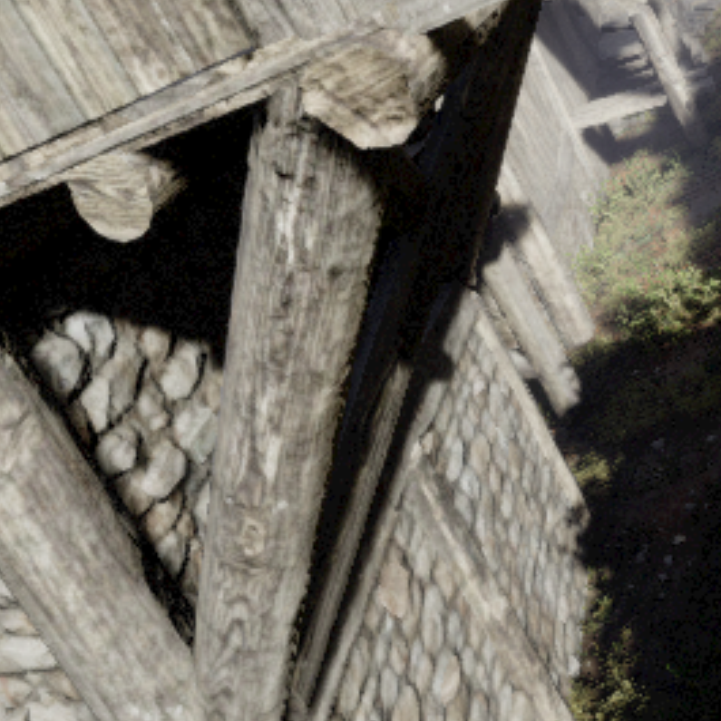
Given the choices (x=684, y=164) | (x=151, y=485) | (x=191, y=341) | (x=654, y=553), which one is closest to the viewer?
(x=151, y=485)

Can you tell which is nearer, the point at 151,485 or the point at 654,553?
the point at 151,485

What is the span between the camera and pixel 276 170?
2.57m

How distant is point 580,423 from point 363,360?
23.5 feet

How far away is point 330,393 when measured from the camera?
3.04 meters

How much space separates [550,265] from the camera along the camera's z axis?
12616 millimetres

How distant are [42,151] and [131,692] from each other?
2337mm

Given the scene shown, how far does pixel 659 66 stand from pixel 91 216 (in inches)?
585

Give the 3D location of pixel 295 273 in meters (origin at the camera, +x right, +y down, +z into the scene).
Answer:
(-0.21, -0.29, 2.73)

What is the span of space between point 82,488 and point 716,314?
905 centimetres

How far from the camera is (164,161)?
281 centimetres

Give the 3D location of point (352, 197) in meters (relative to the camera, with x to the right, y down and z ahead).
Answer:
(-0.03, -0.50, 2.56)

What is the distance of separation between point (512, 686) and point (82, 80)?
5.63 meters

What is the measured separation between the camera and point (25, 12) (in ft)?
8.62

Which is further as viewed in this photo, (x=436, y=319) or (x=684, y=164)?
(x=684, y=164)

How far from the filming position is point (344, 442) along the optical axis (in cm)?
457

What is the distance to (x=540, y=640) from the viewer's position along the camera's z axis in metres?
7.51

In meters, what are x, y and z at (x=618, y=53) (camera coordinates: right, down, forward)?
(6.19, -7.41, 19.88)

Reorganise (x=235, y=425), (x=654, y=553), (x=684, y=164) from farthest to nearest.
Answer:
(x=684, y=164) → (x=654, y=553) → (x=235, y=425)

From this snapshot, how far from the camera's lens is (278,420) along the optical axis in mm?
3072

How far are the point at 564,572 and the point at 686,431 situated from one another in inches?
91.2

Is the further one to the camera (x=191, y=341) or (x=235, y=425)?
(x=191, y=341)

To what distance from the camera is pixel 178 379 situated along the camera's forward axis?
464cm
